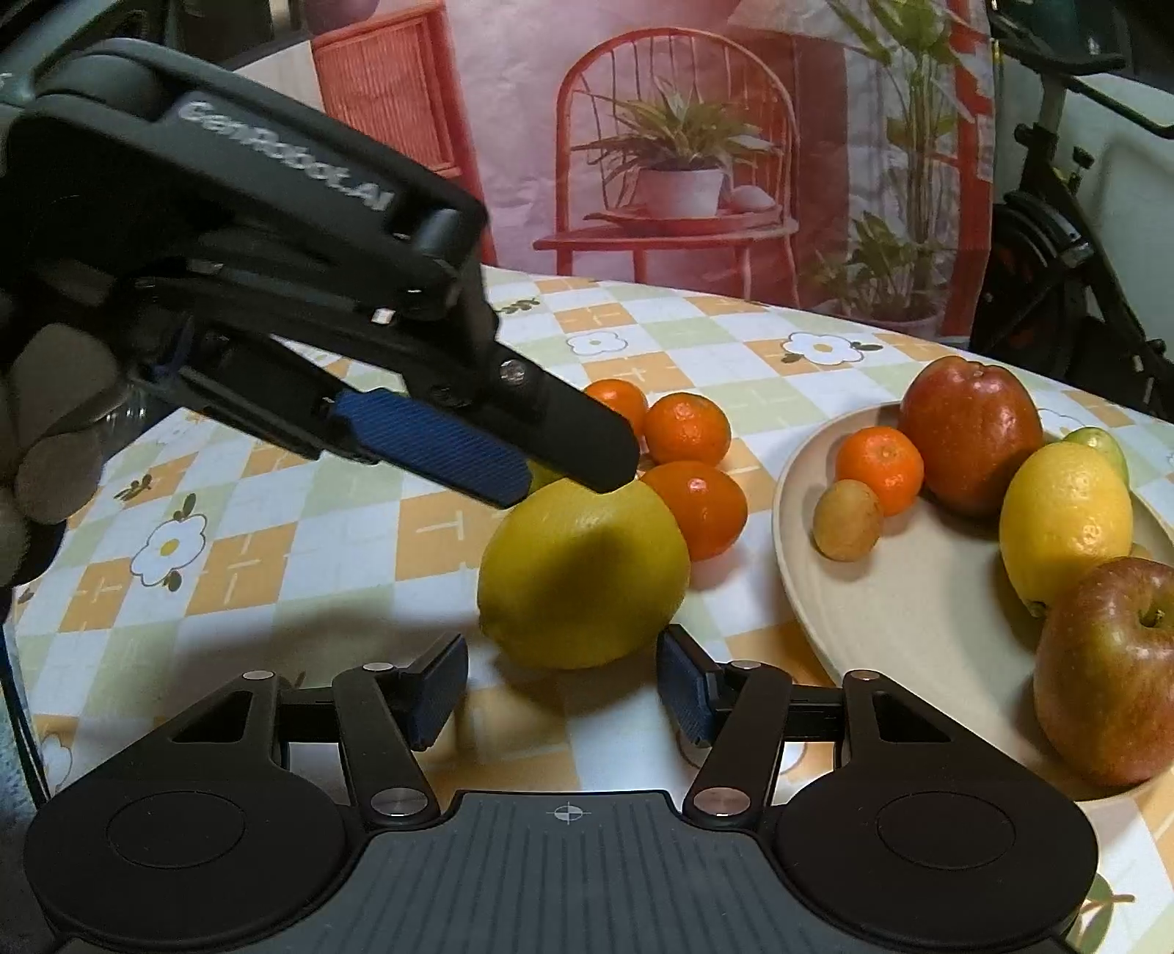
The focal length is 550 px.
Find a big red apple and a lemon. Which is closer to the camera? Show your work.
Big red apple: at (972, 422), depth ~ 16.2 cm
Lemon: at (585, 574), depth ~ 12.8 cm
Compare the depths: 12.8 < 16.2
Closer to the camera: lemon
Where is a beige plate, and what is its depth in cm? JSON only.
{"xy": [931, 614], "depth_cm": 15.5}
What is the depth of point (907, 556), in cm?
17.7
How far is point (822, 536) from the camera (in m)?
0.177
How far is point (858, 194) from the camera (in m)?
0.770
